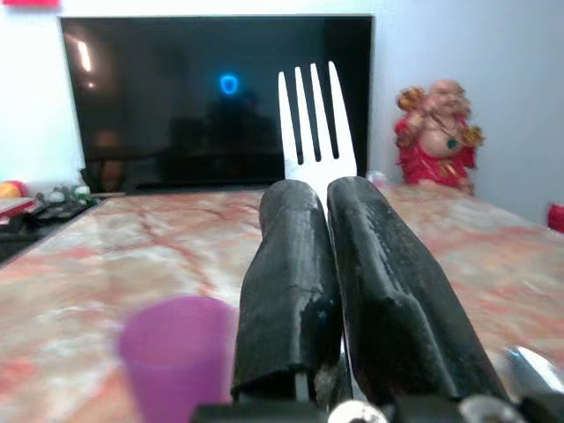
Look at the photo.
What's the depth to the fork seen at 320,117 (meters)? 0.135 meters
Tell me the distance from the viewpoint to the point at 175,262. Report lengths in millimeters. 491 millimeters
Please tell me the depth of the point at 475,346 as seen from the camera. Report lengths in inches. 2.3 inches
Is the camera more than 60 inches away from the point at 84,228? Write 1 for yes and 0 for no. 0
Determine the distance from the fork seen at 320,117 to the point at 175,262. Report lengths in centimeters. 40.4 centimeters
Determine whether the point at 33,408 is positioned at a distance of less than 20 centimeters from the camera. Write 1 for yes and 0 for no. 0
